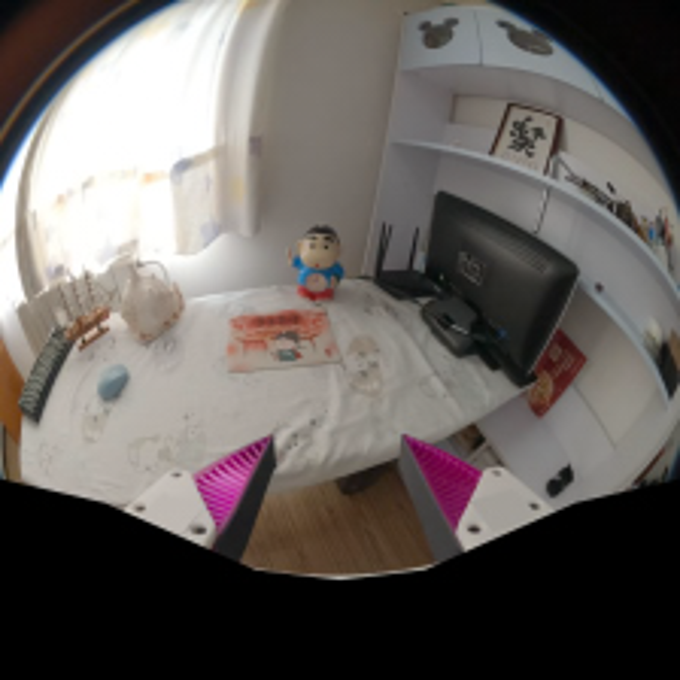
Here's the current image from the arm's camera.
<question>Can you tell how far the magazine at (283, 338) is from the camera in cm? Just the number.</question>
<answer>63.8</answer>
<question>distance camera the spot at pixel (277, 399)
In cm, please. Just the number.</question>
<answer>50.2</answer>
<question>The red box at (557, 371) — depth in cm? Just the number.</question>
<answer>64.1</answer>
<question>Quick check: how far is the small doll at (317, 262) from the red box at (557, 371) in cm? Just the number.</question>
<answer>83.1</answer>
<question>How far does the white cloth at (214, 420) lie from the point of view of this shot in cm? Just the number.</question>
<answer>43.7</answer>
